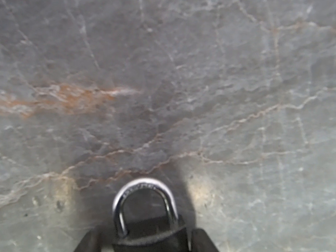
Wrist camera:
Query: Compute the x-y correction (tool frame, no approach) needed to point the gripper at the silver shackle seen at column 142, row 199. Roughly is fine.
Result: 0 cm to the right, 2 cm up
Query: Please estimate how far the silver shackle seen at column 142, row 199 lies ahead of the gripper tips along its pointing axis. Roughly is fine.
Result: 1 cm
